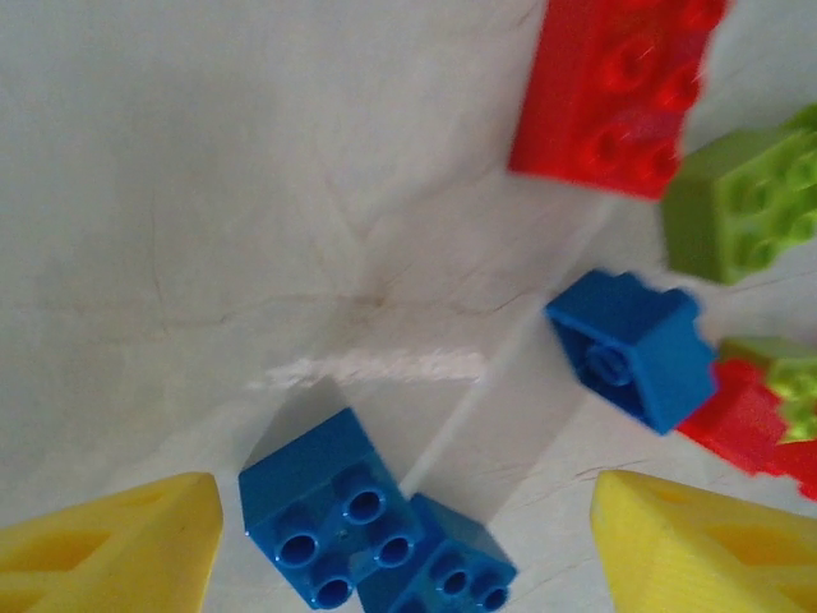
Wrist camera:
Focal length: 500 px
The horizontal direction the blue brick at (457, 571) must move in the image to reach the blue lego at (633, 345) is right.
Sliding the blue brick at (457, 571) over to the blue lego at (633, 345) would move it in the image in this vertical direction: up.
